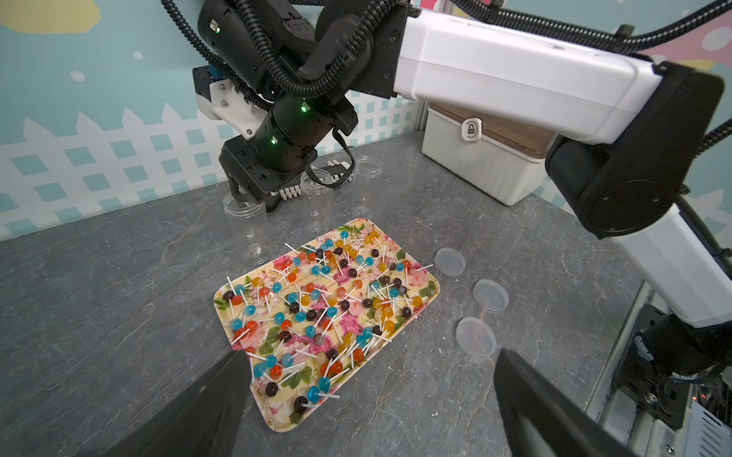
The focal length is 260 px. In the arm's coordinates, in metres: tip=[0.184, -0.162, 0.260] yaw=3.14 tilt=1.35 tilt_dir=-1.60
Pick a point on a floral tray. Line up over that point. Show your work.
Floral tray: pixel (277, 425)
Going straight down, the gripper lands: below the picture
Offset right in the picture ≈ -0.074 m
Offset up in the picture ≈ 0.040 m
Picture right, in the arm's axes = (cos(yaw), sin(yaw)) = (cos(3.14), sin(3.14)) = (-1.000, 0.002)
Picture up, in the arm's axes = (-sin(yaw), cos(yaw)) = (-0.002, -1.000)
Move = offset right × picture right + offset up × picture up = -0.074 × (-1.000, 0.002) + 0.040 × (-0.002, -1.000) = (0.074, -0.040) m
Goal = tip + move = (0.184, -0.162) + (0.074, -0.040) = (0.258, -0.202) m
Length of the move = √(0.074² + (-0.040)²) = 0.084 m
Already lined up (within 0.02 m)? 0.084 ≥ 0.02, so no
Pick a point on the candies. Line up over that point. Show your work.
Candies: pixel (316, 311)
Going straight down, the gripper lands: below the picture
Offset right in the picture ≈ -0.052 m
Offset up in the picture ≈ 0.168 m
Picture right, in the arm's axes = (cos(yaw), sin(yaw)) = (cos(3.14), sin(3.14)) = (-1.000, 0.002)
Picture up, in the arm's axes = (-sin(yaw), cos(yaw)) = (-0.002, -1.000)
Move = offset right × picture right + offset up × picture up = -0.052 × (-1.000, 0.002) + 0.168 × (-0.002, -1.000) = (0.052, -0.168) m
Goal = tip + move = (0.184, -0.162) + (0.052, -0.168) = (0.236, -0.330) m
Length of the move = √(0.052² + (-0.168)²) = 0.176 m
Already lined up (within 0.02 m)? 0.176 ≥ 0.02, so no
